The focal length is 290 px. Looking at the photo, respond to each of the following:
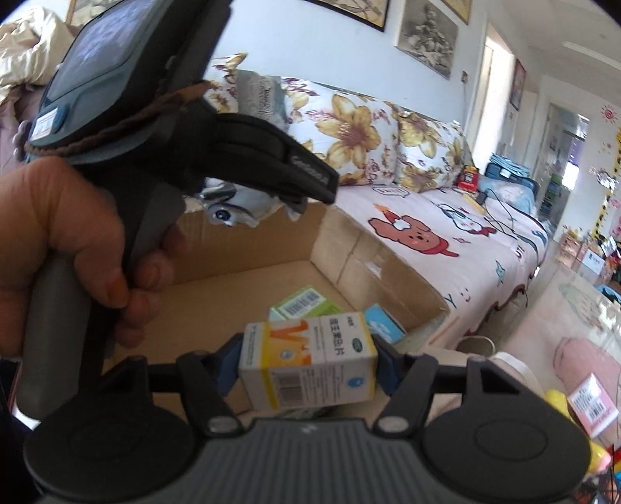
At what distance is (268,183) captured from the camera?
5.01 inches

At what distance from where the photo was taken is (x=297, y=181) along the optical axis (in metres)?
0.125

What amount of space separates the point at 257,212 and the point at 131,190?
10.6cm

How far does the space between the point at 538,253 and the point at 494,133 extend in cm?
170.3

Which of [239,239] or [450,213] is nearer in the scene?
[239,239]

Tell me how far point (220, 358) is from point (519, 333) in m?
0.400

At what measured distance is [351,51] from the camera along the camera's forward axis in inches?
36.97

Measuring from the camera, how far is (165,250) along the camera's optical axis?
0.125 m

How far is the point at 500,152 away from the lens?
216.5 cm

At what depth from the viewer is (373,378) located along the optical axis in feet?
0.364

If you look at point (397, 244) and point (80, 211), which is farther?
point (397, 244)

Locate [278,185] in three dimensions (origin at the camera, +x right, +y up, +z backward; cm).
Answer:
(-1.4, 4.0, -12.8)

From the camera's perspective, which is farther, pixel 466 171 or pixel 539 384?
pixel 466 171

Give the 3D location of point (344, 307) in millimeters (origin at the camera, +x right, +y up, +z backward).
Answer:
(41, -41, -336)

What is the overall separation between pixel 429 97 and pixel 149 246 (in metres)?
1.721

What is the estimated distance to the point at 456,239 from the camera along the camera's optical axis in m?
0.839

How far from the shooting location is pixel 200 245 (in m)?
0.286

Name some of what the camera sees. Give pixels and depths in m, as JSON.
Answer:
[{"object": "small white-and-orange medicine box", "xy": [311, 365], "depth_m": 0.106}, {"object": "green-and-white carton", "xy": [307, 304], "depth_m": 0.220}]
